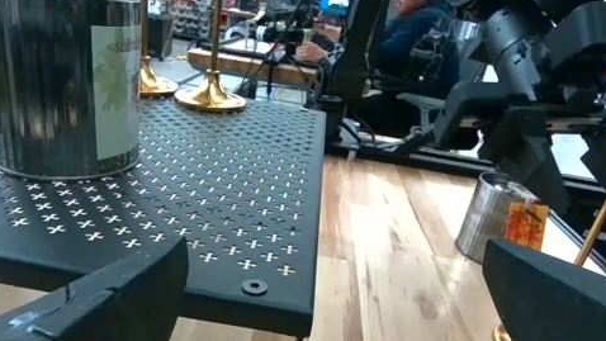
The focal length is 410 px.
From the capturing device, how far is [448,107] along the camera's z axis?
329mm

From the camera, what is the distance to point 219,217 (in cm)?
19.7

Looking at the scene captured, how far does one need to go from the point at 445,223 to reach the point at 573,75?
0.927 ft

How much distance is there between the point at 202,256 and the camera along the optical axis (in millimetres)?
163

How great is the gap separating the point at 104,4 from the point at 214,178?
10.3cm

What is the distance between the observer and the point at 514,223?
1.420 ft

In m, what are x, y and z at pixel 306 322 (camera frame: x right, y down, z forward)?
(0.001, 0.054, 0.143)

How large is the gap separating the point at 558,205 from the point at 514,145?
2.18 inches

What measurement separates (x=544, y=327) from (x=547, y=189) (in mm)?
250

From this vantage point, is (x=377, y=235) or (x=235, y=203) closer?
(x=235, y=203)

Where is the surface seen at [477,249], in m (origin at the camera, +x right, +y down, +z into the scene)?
(0.201, 0.091, 0.470)

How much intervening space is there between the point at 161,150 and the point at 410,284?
0.904 ft

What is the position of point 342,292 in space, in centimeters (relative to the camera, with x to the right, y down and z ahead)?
(3.7, 11.4, 37.9)

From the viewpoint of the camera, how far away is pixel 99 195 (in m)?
0.198

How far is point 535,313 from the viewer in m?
0.086

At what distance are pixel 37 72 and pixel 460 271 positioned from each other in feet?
1.391

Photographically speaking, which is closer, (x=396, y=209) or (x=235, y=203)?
(x=235, y=203)

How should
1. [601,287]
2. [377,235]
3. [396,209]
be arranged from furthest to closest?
[396,209] > [377,235] > [601,287]

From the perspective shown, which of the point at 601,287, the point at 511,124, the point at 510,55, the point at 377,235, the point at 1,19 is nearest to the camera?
the point at 601,287

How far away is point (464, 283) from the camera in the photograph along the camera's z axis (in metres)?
0.427

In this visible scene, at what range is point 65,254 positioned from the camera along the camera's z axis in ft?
0.495

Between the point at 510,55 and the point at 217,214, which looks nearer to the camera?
the point at 217,214

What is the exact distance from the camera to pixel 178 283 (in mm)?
99
